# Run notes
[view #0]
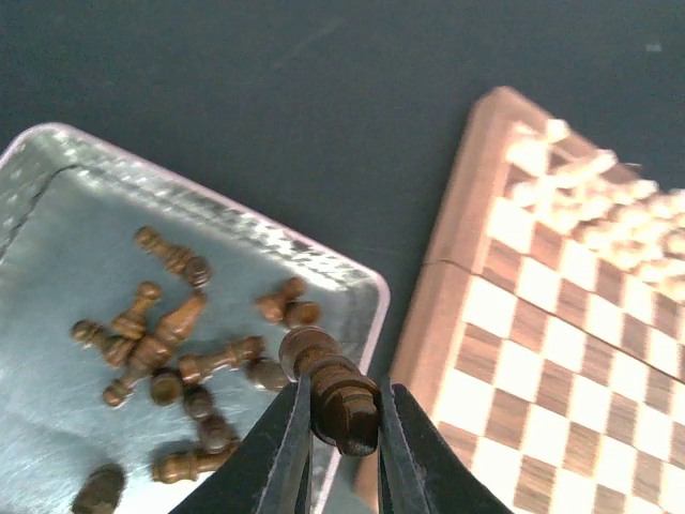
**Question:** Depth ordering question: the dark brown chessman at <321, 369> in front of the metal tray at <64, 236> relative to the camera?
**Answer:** Yes

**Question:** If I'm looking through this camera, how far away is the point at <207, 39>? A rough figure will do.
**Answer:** Estimated at 0.25 m.

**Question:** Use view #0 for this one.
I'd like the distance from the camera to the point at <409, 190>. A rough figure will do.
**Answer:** The point at <409, 190> sits about 0.28 m away.

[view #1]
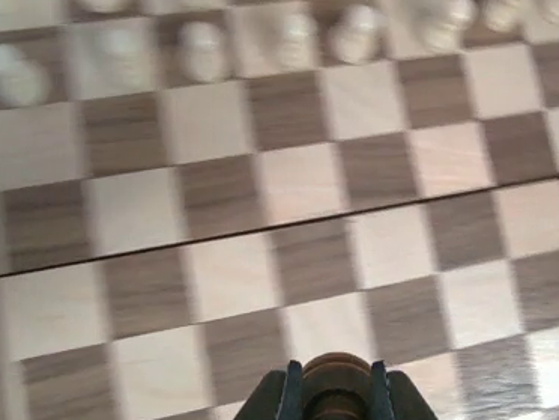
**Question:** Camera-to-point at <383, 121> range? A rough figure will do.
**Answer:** I'd say 0.23 m.

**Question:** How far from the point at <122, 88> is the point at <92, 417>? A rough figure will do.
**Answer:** That's roughly 0.12 m.

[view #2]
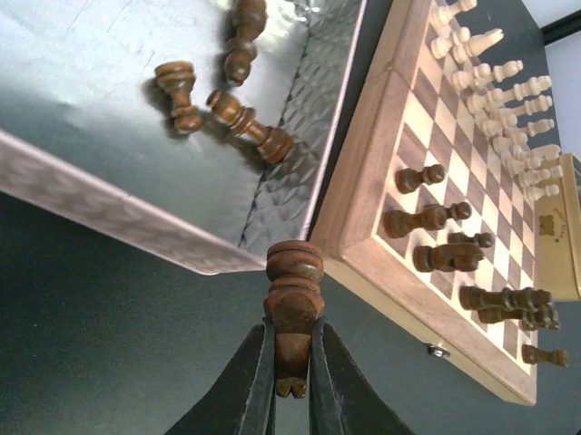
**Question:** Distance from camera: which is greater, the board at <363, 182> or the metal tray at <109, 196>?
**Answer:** I think the board.

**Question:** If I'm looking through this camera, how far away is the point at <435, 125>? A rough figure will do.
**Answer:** It's roughly 0.27 m from the lens.

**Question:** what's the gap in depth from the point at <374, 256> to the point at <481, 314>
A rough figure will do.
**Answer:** It's 0.07 m deeper.

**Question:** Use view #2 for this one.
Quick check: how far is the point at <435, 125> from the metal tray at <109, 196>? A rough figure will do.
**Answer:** Looks like 0.24 m.

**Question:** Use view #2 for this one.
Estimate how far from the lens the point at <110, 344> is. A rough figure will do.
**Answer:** It's 0.13 m away.

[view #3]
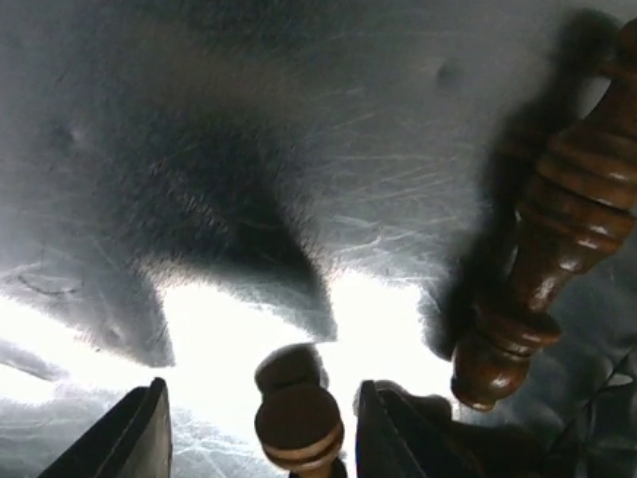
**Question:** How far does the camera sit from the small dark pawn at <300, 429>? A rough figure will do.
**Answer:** Estimated at 0.10 m.

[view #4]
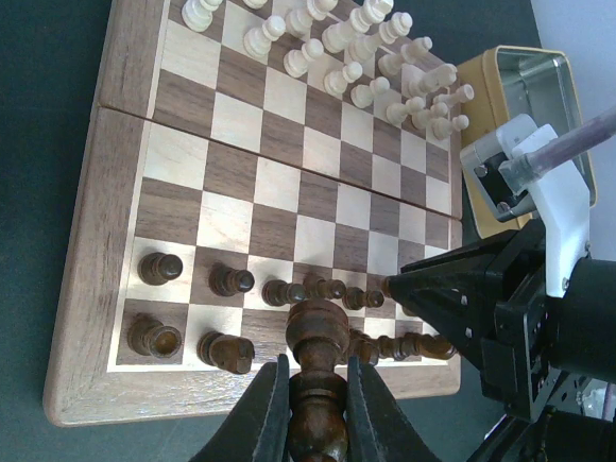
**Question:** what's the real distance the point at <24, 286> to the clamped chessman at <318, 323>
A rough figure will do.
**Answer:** The distance is about 0.16 m.

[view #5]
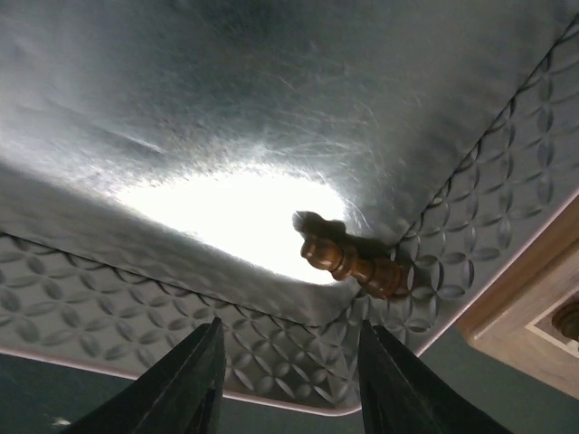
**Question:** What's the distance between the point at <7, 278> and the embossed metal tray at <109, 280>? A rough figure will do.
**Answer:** Somewhere around 0.03 m.

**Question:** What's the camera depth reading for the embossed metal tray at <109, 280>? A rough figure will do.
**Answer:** 0.13 m, roughly.

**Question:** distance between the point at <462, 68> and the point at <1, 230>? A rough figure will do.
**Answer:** roughly 0.18 m

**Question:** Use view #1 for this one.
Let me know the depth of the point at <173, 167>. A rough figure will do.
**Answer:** It's roughly 0.22 m from the lens.

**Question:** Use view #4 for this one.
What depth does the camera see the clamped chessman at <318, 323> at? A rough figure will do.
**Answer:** The depth is 0.11 m.

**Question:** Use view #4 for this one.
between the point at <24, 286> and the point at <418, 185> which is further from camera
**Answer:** Farther: the point at <418, 185>

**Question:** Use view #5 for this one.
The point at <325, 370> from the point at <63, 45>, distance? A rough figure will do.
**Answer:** About 0.15 m, straight-line.

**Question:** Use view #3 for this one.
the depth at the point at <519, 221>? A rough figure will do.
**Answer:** Looks like 0.10 m.

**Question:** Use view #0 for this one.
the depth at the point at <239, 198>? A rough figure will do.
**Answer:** About 0.24 m from the camera.

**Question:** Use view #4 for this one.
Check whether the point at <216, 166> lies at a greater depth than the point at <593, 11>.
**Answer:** No

